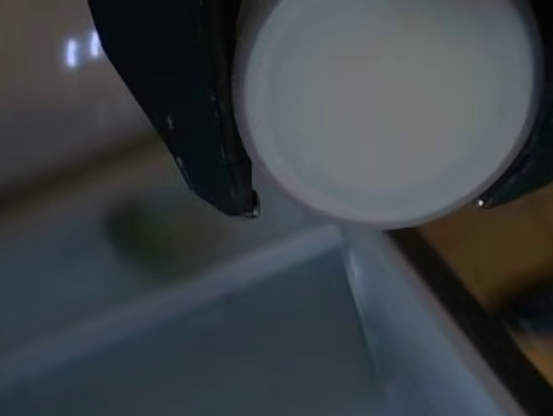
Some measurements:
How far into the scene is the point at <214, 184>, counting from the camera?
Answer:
About 9.2 centimetres.
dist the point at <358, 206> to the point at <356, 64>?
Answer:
roughly 1.9 centimetres
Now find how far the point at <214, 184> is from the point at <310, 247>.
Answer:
It comes to 55.3 centimetres.
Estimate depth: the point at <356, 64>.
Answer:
Around 7.7 centimetres.
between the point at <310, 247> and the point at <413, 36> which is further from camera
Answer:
The point at <310, 247> is farther.
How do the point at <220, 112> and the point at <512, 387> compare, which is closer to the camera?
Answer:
The point at <220, 112> is in front.
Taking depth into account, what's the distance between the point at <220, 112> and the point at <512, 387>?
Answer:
Roughly 38.6 centimetres in a straight line.
